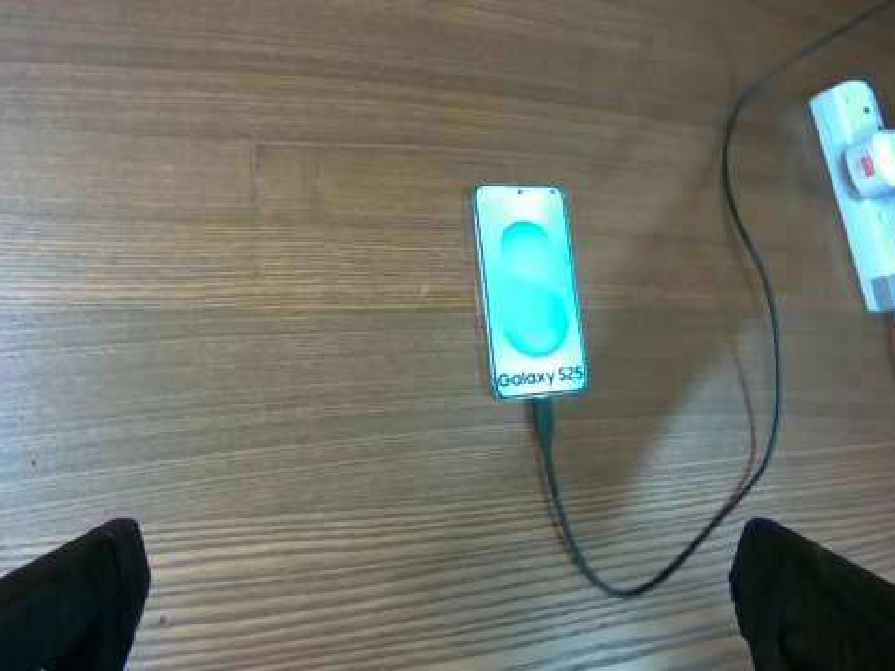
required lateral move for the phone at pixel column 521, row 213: right
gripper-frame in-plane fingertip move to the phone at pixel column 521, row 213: right by 0.052 m / down by 0.035 m
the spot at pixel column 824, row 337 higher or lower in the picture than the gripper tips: higher
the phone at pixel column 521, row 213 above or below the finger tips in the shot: above
